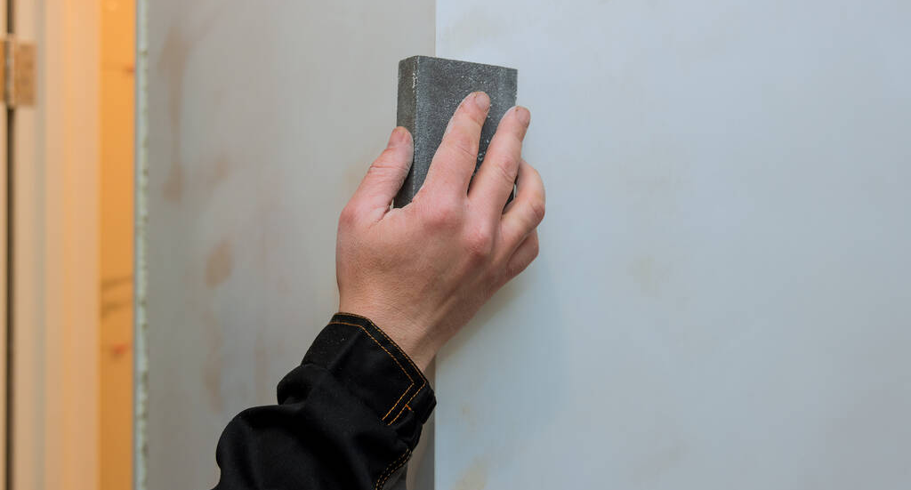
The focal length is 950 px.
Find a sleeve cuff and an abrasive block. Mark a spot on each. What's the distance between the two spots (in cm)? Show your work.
Sleeve cuff: pixel (374, 371), depth ≈ 59.8 cm
Abrasive block: pixel (440, 104), depth ≈ 63.9 cm
Gap in the image plane ≈ 17.8 cm
Depth gap = 63.9 - 59.8 = 4.1 cm
Distance = √(gap in the image plane² + depth gap²) = √(17.8² + 4.1²) = 18.3 cm
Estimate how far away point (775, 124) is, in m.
0.737
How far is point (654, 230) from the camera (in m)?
0.710
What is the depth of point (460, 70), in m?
0.640
